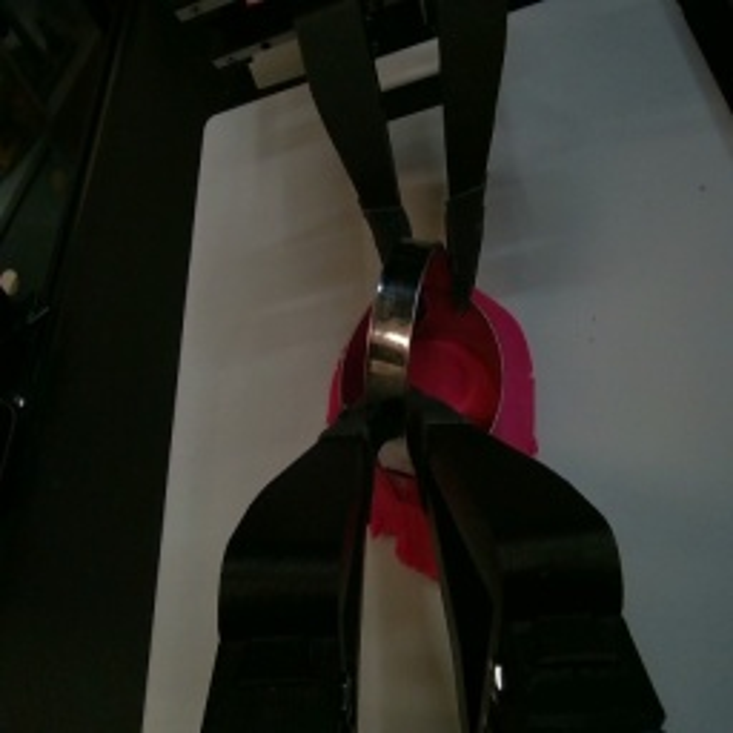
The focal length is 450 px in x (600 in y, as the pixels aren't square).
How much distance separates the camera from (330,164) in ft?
0.839

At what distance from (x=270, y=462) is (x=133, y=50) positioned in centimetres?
31.7

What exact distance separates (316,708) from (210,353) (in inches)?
7.25

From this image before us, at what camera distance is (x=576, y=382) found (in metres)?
0.176

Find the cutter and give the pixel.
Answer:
[396, 313]

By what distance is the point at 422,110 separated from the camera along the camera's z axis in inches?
9.94

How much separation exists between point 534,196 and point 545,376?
0.238 ft

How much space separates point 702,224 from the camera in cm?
18.6

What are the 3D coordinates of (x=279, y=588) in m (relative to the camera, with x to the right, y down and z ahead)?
(-0.013, 0.026, 0.070)

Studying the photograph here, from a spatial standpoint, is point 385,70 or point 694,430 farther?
point 385,70

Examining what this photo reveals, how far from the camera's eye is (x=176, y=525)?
19.8 cm

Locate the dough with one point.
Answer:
(519, 385)

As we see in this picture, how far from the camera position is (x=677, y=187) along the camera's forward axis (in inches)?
7.67

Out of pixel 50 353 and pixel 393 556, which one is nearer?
pixel 393 556

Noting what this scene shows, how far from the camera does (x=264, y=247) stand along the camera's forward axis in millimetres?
245

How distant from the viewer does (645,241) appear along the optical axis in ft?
0.622

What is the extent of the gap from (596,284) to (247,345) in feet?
0.531

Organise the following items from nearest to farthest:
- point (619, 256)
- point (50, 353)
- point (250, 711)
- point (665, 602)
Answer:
1. point (250, 711)
2. point (665, 602)
3. point (619, 256)
4. point (50, 353)

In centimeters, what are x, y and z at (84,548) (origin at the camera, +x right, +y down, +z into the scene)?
(-13.0, 6.3, 20.6)
